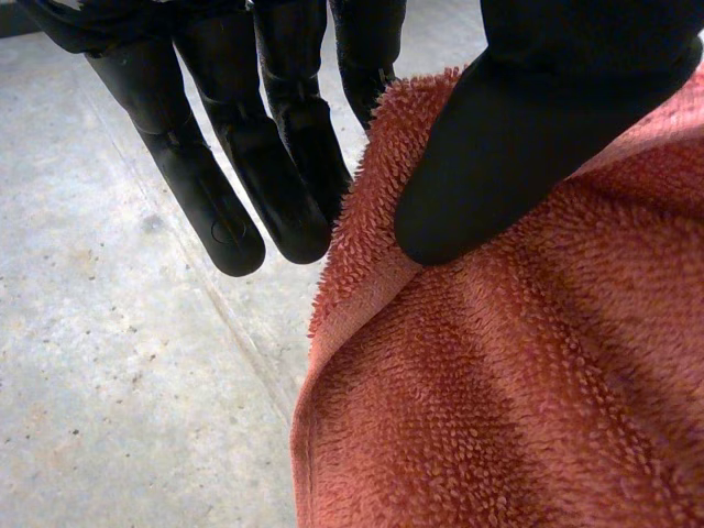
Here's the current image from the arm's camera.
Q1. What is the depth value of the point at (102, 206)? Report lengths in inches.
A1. It's 33.4 in away.

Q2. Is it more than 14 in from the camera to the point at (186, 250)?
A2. yes

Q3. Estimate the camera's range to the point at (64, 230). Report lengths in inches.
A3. It's 31.8 in away.

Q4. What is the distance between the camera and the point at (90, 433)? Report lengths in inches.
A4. The camera is 24.7 in from the point at (90, 433).

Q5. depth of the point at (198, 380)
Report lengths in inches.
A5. About 27.2 in.

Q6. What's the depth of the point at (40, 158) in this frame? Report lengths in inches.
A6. 35.1 in from the camera.

